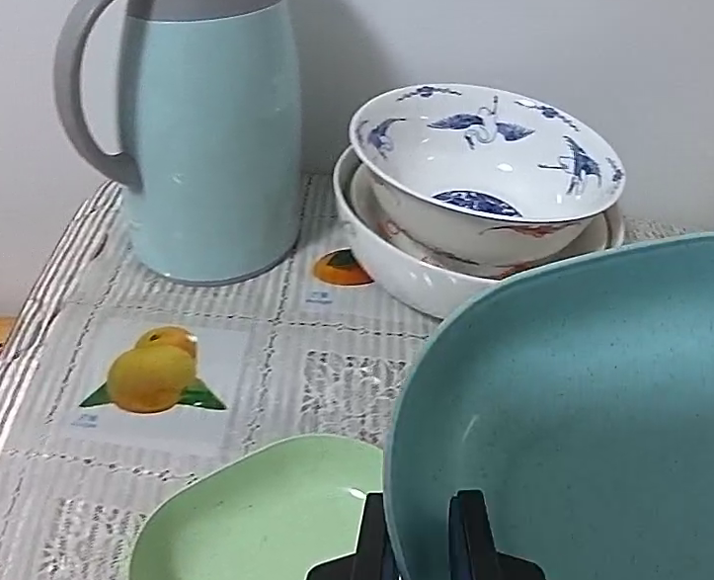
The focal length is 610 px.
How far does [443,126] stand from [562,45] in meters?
0.118

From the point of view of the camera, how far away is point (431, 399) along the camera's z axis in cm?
12.8

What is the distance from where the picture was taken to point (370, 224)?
396 millimetres

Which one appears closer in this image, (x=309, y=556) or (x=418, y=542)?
(x=418, y=542)

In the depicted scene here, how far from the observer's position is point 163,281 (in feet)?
1.359

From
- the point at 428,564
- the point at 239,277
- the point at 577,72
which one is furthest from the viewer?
the point at 577,72

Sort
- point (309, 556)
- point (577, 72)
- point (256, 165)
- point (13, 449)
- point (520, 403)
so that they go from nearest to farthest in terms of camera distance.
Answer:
point (520, 403) < point (309, 556) < point (13, 449) < point (256, 165) < point (577, 72)

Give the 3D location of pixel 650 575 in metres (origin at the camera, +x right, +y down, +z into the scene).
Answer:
(0.069, 0.067, 0.120)

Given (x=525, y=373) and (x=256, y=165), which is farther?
(x=256, y=165)

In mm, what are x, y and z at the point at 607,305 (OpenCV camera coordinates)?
(63, 3, 144)

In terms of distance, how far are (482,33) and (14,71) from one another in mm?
391

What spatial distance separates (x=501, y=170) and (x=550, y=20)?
128 mm

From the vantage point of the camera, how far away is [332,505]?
279 millimetres

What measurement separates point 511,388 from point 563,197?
0.314 m

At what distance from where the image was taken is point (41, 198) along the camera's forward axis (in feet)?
1.731

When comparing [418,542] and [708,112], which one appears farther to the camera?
[708,112]

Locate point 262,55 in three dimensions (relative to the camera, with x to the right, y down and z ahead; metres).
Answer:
(-0.056, -0.135, 0.330)

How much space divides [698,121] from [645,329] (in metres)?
0.424

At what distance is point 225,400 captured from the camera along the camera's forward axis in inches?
13.28

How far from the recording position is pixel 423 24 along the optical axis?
0.430m

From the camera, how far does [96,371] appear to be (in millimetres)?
346

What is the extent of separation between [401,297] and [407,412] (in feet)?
0.816

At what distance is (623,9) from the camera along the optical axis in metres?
0.410
